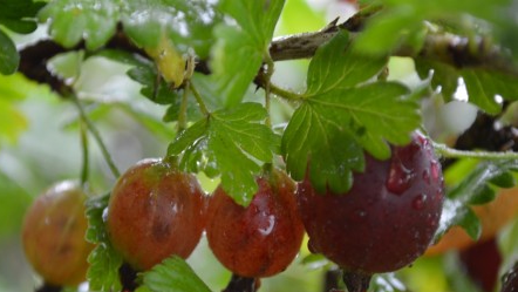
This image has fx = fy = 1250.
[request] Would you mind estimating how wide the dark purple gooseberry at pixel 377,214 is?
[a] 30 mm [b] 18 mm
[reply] b
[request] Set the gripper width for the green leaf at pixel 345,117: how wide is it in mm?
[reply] 17 mm
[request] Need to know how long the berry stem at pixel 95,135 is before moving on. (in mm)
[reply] 15 mm
